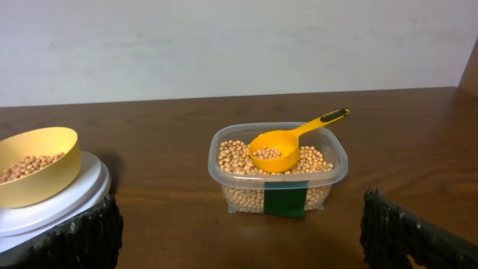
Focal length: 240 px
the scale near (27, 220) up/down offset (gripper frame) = 12.5 cm down.
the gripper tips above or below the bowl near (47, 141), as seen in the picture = Below.
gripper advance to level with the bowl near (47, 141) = 22.3 cm.
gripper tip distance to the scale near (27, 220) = 29.0 cm.
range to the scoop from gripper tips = 22.4 cm.
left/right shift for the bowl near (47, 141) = 26.4 cm left.
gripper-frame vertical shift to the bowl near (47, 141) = 7.7 cm down.
